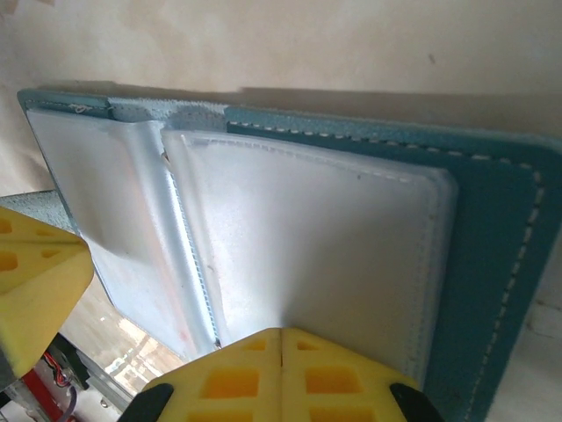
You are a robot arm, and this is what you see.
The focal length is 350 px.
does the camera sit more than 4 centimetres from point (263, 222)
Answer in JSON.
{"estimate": true}

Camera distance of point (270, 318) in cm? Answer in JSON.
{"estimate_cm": 9.3}

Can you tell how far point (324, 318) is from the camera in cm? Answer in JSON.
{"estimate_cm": 8.0}

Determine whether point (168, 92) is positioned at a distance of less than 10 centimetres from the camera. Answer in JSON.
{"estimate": true}

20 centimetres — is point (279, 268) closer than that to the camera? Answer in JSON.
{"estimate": true}

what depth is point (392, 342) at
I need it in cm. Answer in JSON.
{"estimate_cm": 7.2}

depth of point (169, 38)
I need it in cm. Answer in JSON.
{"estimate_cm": 7.4}

